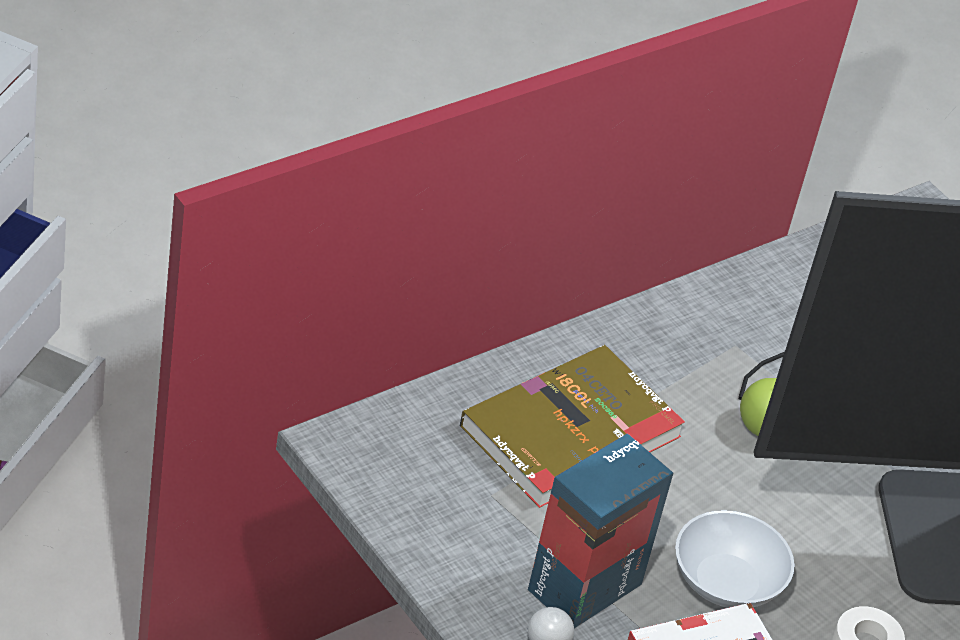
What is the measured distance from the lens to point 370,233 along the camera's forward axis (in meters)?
2.758

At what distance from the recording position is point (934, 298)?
92.10 inches

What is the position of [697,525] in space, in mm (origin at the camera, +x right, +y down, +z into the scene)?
(210, 198, 2508)

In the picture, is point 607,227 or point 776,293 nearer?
point 776,293

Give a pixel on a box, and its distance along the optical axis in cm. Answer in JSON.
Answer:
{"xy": [599, 529], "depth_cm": 233.2}

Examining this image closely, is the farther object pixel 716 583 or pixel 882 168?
pixel 882 168

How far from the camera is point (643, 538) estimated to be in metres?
2.416

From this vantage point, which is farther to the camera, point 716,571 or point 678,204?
point 678,204

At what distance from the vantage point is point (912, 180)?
13.316 feet

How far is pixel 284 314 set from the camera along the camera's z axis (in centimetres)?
276.3

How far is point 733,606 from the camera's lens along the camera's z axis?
2.444 metres

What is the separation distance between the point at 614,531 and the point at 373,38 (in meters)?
1.899

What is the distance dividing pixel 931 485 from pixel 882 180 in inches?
58.67

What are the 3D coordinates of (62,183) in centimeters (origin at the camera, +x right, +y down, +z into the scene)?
(-60.6, -19.8, 377.5)

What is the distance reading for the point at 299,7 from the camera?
13.629 feet

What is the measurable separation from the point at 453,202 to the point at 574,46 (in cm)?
142.1

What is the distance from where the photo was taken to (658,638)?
7.652 feet

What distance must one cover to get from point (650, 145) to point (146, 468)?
0.865m
